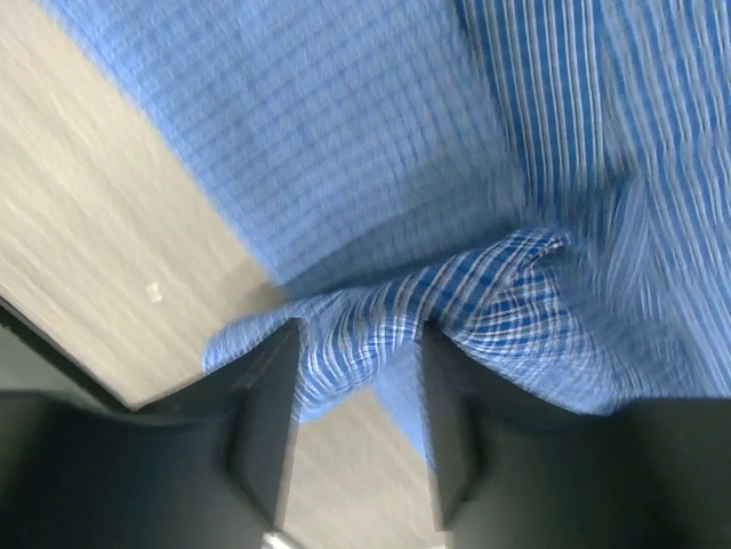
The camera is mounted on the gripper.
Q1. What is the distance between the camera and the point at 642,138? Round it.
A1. 19 centimetres

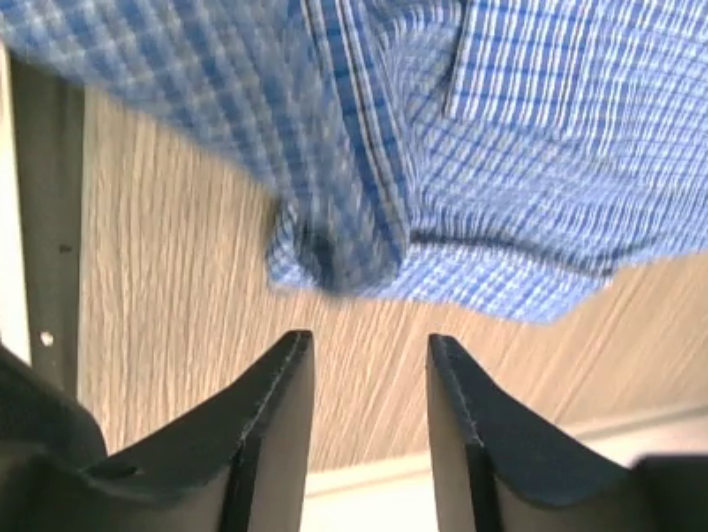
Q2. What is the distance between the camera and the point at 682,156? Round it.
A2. 31 centimetres

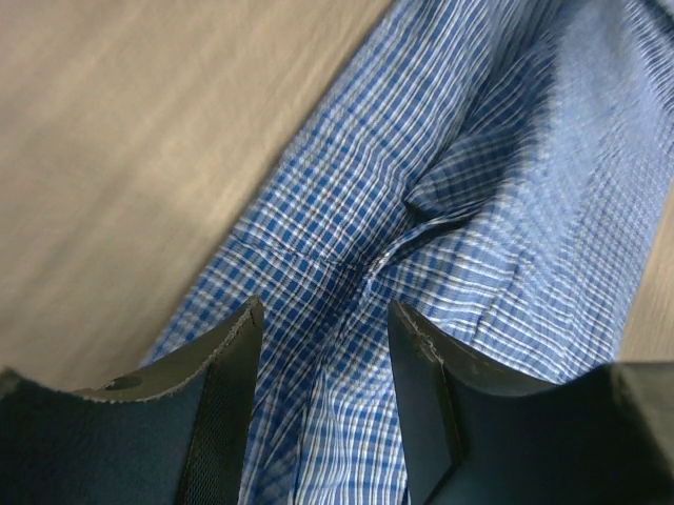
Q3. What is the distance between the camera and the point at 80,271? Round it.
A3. 14 centimetres

